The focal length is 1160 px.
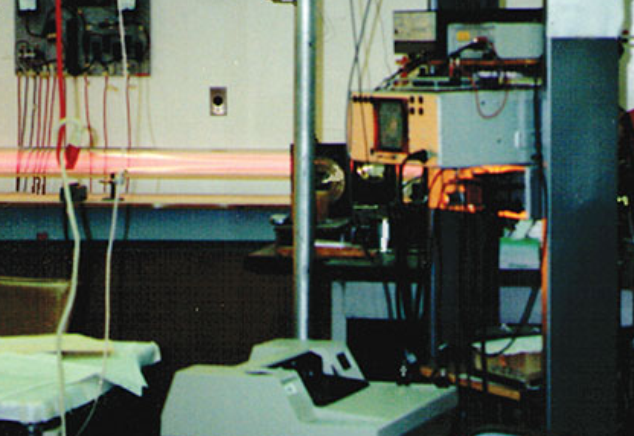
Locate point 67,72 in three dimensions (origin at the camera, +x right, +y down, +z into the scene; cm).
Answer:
(-123, -72, 579)

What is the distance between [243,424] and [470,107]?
1070 millimetres

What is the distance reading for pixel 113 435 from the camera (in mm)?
2777

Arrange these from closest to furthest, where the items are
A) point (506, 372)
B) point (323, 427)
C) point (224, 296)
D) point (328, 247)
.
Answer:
1. point (323, 427)
2. point (506, 372)
3. point (328, 247)
4. point (224, 296)

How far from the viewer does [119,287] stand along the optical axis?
5.31 metres

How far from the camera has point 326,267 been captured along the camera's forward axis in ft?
13.7

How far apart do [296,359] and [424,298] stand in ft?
4.64

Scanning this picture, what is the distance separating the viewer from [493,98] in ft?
9.79

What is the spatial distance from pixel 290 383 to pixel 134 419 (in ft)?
2.00

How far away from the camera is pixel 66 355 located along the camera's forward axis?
2831 millimetres

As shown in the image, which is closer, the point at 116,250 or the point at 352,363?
the point at 352,363

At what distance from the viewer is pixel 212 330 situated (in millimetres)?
5271

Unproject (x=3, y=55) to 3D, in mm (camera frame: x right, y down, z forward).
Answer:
(-1562, -813, 5889)

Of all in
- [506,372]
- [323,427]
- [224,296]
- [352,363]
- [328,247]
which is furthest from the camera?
[224,296]

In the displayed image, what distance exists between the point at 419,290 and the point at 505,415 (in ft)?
1.92

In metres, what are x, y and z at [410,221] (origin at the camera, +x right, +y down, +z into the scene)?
(0.34, 0.01, 4.25)

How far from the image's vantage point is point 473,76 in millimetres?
3200

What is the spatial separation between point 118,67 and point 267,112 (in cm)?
78

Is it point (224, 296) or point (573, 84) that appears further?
point (224, 296)

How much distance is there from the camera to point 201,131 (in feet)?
18.9

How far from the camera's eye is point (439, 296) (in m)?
3.99

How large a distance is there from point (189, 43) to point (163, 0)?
9.7 inches

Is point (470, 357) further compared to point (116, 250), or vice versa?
point (116, 250)
